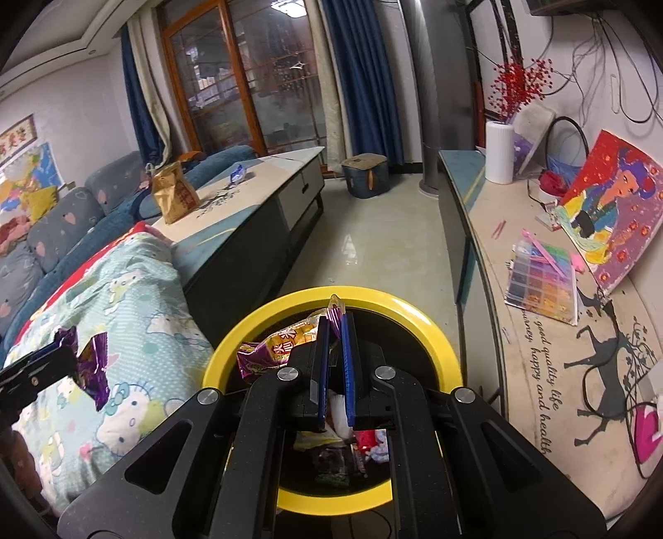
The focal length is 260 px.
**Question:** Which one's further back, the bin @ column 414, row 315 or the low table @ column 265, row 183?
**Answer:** the low table

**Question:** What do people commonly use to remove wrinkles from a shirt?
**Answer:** A clothes iron

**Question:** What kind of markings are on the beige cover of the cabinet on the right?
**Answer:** It has printed English words and dark deer figures.

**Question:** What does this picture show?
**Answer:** A gripper holds a shiny snack wrapper over a yellow-rimmed bin in a living room.

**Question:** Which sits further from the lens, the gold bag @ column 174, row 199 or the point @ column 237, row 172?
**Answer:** the point @ column 237, row 172

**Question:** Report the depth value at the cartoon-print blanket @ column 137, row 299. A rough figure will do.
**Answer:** 31 centimeters

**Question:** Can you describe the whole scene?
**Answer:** This is a lived-in living room with a blue-grey sofa on the left, a coffee table near the windows and a long cabinet on the right. Blue curtains hang by the wood-framed windows, and art supplies and a colourful painting sit on the cabinet. In the foreground, black gripper jaws are above a bin with a yellow rim.

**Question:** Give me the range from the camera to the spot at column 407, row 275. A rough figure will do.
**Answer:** 107 centimeters

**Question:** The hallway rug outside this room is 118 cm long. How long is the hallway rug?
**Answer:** The hallway rug is 118 cm long.

